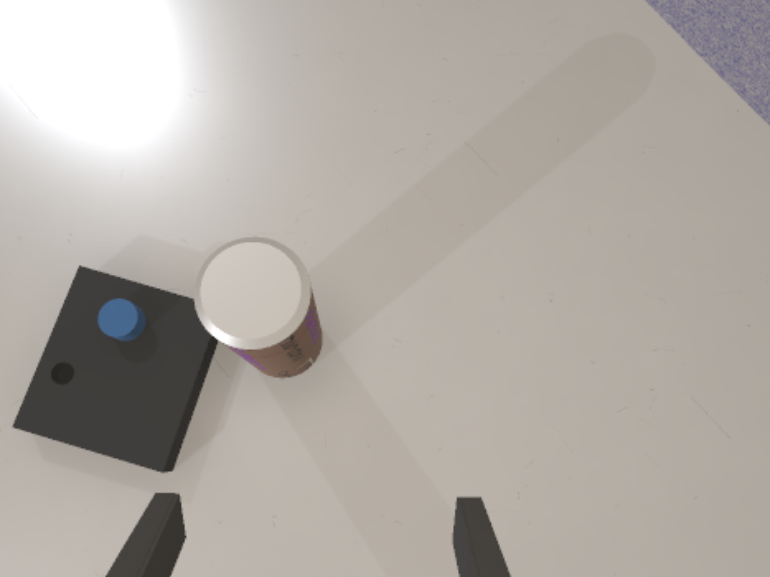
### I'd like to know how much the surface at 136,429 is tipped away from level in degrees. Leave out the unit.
0

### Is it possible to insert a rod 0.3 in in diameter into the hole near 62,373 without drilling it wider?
yes

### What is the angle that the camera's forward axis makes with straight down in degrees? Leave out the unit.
16

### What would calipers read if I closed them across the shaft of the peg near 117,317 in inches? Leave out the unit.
1.0

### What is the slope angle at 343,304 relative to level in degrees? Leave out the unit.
0

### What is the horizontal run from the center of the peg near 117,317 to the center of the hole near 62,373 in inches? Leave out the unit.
2.0

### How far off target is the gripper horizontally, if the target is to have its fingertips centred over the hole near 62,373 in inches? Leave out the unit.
7.2

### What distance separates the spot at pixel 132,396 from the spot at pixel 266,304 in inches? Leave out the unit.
6.1

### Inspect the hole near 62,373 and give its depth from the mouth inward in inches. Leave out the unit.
0.4

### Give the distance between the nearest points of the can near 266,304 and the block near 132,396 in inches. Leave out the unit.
0.6

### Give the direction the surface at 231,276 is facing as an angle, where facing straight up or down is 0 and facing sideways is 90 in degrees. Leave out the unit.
0

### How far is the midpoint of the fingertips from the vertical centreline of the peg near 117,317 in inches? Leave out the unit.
6.5

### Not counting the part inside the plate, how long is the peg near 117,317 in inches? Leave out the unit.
0.6

